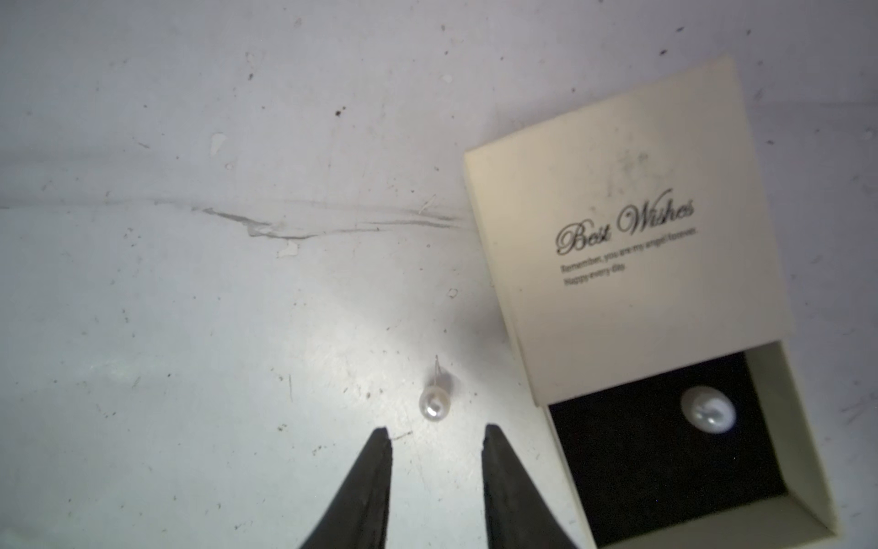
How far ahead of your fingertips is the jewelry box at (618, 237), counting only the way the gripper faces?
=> 1.0 in
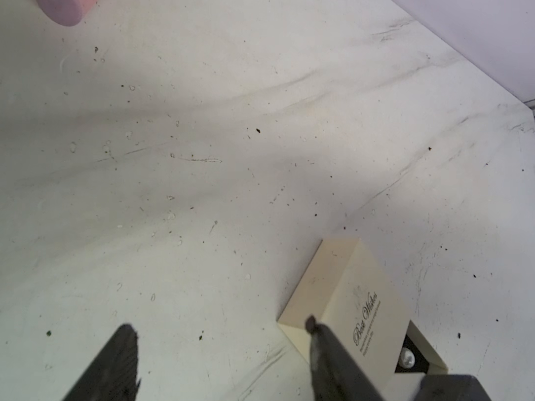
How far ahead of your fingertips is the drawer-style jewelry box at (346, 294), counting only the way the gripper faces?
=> 4.0 in
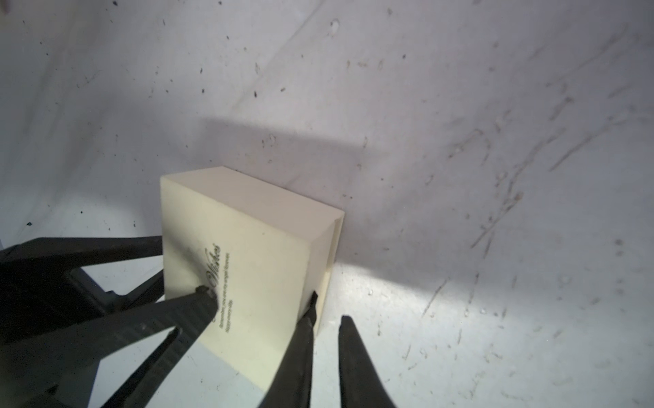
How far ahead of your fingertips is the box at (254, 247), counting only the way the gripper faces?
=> 0.4 in
